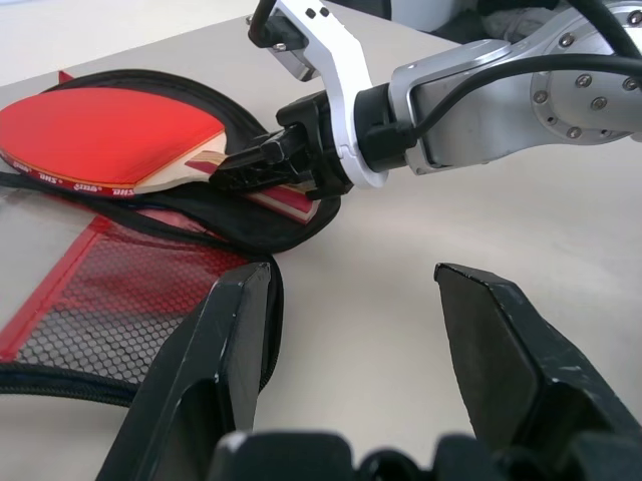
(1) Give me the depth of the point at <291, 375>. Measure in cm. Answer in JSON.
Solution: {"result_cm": 20.6}
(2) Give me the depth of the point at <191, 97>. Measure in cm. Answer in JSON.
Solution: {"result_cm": 36.8}
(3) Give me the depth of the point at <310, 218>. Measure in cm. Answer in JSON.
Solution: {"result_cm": 28.0}
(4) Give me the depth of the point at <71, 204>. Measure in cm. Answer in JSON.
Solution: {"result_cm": 26.5}
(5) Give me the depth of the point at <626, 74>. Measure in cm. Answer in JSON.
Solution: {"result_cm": 15.0}
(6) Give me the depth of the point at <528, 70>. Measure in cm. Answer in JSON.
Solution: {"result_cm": 16.4}
